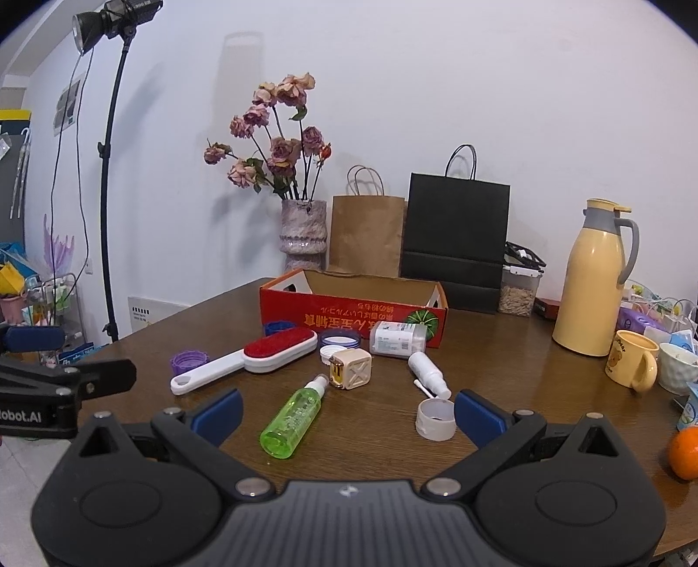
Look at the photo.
Of the point at (93,210) and the point at (584,95), the camera is closer to the point at (584,95).
From the lens, the point at (613,291) is about 18.6 in away.
The z-distance from the camera to the point at (276,42) is 30.6 in.
In camera coordinates, the point at (314,257) has a depth of 34.5 in.
The estimated distance from the point at (584,95) to the point at (613,291) is 25.5 in.
From the viewpoint of this photo, the point at (250,425) is 12.3 in away.
The point at (519,376) lies at roughly 17.4 in from the camera.
